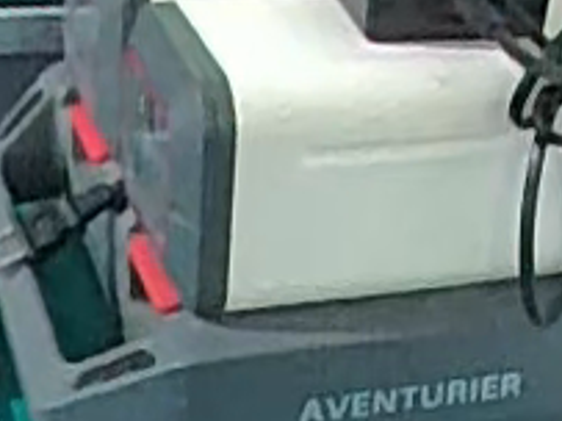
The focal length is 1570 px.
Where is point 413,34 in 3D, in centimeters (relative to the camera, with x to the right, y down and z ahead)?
(5.0, -6.6, 58.6)

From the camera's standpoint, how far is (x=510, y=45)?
0.57m

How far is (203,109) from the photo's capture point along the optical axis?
54.7cm

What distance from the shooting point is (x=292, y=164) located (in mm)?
557

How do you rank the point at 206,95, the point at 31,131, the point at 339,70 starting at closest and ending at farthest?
1. the point at 206,95
2. the point at 339,70
3. the point at 31,131

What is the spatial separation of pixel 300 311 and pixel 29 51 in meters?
0.29

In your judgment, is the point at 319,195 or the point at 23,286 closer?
the point at 319,195

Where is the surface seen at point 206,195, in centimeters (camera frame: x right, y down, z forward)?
(-2.7, -0.5, 56.3)

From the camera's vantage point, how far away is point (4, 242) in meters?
0.66

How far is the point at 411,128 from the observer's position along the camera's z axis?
1.836ft

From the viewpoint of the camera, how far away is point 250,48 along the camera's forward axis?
2.116ft

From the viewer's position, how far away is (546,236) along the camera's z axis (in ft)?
1.94

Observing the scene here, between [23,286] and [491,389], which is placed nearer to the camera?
[491,389]

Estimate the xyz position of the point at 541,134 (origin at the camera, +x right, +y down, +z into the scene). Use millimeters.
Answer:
(92, -27, 549)

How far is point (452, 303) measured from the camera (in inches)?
23.17

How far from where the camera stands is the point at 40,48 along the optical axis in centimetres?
80.4

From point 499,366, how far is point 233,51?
0.17 metres

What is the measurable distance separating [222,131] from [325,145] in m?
0.04

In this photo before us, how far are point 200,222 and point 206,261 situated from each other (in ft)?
0.05

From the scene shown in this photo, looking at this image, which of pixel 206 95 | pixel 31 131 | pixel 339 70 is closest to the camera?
pixel 206 95

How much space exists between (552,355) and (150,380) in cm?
15.3

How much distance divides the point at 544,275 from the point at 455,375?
62mm
